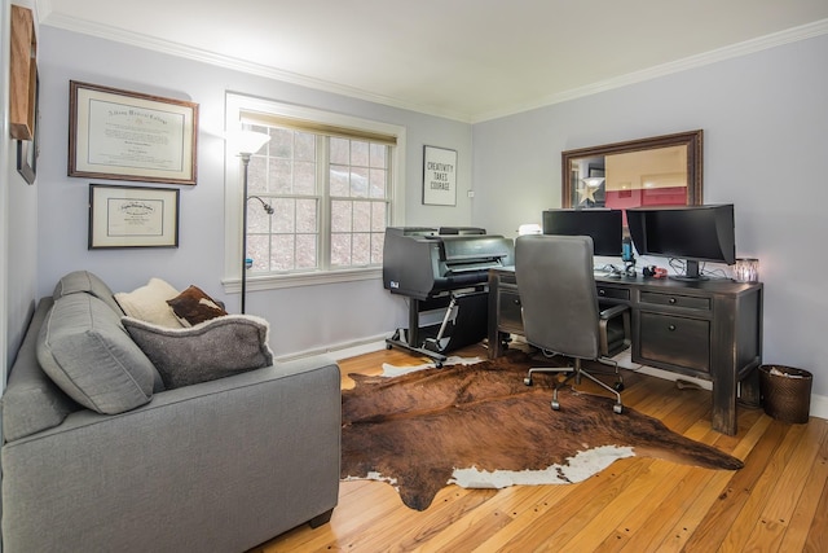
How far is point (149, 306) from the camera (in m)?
2.439
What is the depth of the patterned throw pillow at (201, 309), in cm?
246.9
